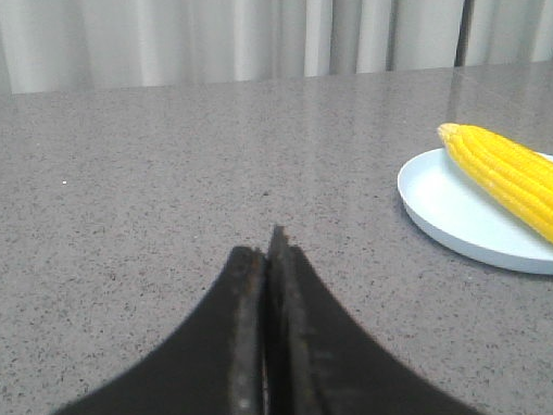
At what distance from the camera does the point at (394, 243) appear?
41.2 centimetres
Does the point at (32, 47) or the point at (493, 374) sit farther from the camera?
The point at (32, 47)
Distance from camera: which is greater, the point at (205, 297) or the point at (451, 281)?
The point at (451, 281)
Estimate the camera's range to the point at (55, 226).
43.3 centimetres
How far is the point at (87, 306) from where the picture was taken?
35.2 centimetres
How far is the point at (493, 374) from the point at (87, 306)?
24.8 centimetres
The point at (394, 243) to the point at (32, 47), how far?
54.9 centimetres
